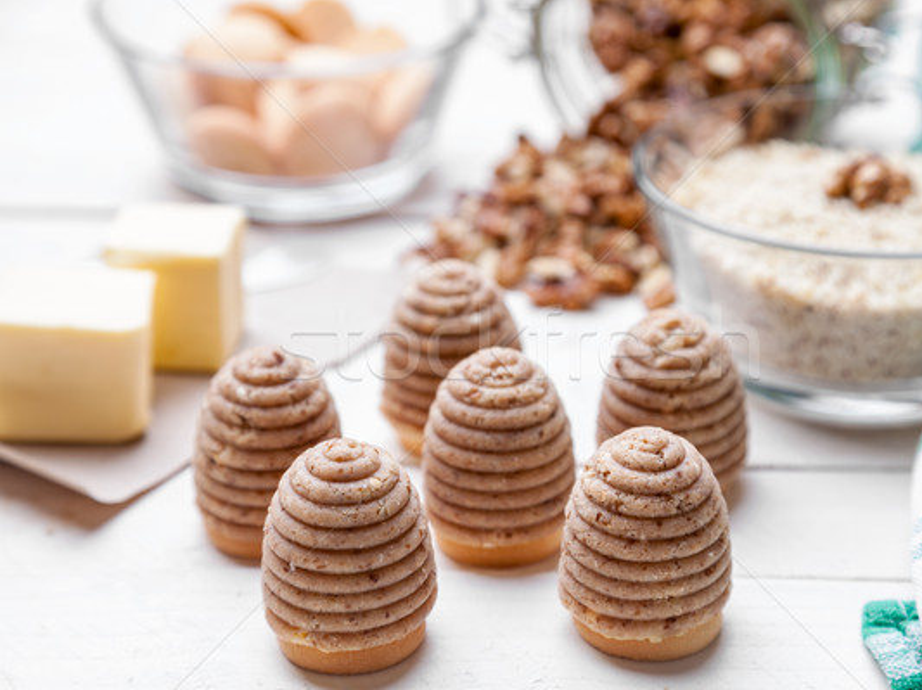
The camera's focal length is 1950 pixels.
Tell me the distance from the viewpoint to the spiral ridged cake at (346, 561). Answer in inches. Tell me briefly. The depth is 16.5 inches.
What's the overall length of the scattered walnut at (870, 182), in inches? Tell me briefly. 0.9 inches or so.
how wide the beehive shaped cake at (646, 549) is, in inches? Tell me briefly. About 1.4 inches across.
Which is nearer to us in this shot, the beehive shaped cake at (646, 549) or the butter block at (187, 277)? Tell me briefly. That's the beehive shaped cake.
